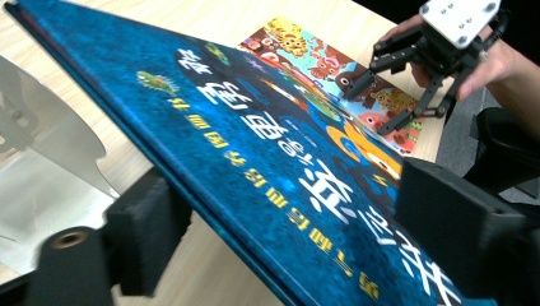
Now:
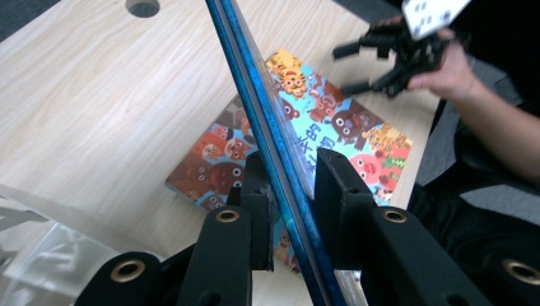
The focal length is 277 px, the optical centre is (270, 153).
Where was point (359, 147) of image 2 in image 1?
[368, 105]
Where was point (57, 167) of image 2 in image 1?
hidden
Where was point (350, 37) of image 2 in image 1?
[355, 18]
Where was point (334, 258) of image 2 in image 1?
on the gripper
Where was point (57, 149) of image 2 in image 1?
hidden
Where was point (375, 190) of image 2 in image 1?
[389, 149]
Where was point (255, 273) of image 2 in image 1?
hidden
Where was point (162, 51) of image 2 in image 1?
[158, 17]
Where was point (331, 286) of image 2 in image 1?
on the gripper
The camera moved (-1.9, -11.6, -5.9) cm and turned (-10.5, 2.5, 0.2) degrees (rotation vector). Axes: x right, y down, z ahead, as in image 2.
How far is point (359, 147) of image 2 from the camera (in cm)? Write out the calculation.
Same point in image 1: (368, 105)
Lens distortion: small
Without the rotation = (368, 105) rotated by (10.5, -2.5, -0.2) degrees = (359, 51)
Shift in y = 51 − 147 = -96 px
Pixels from centre = 51 − 153 = -102 px
Depth = (focal length × move down − pixels from centre × move ahead) ÷ shift = (277 × (-11.6) − (-102) × (-5.9)) ÷ (-96) = (-3213.2 − 601.8) ÷ (-96) = -3815 ÷ (-96) = 39.7 cm
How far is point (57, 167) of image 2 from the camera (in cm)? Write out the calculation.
Same point in image 1: hidden, so can't triangulate
Estimated depth ≈ 32.6 cm
